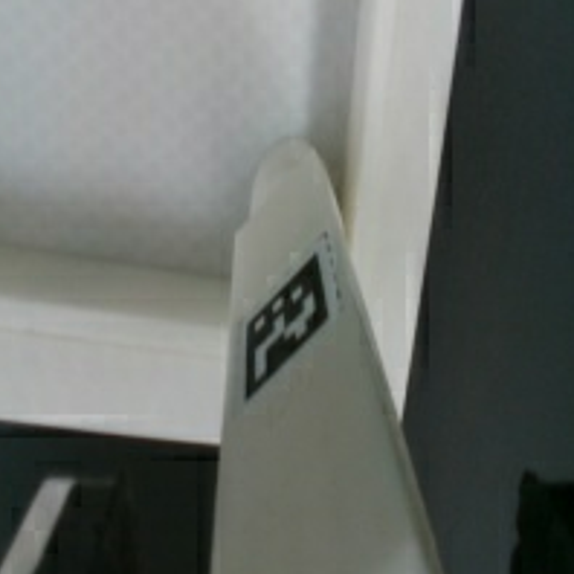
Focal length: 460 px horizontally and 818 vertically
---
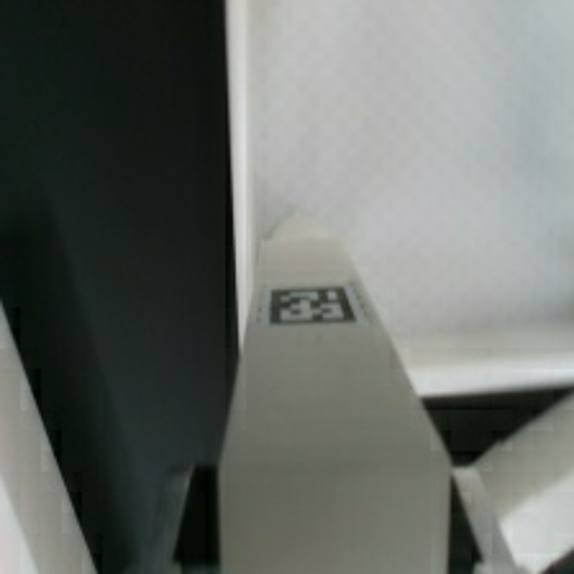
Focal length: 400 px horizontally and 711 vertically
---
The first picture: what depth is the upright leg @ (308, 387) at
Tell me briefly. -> Depth: 8.5 cm.
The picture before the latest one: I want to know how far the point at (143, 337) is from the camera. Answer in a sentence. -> I'd say 16.2 cm.
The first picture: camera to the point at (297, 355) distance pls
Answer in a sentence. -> That's 9.3 cm.
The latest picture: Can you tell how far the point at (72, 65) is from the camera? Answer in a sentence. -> Its depth is about 17.6 cm.
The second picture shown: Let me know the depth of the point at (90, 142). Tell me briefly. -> Roughly 18.0 cm from the viewpoint.
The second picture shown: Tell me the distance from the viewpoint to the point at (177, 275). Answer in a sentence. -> Its depth is about 18.8 cm.
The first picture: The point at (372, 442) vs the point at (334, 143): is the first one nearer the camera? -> yes
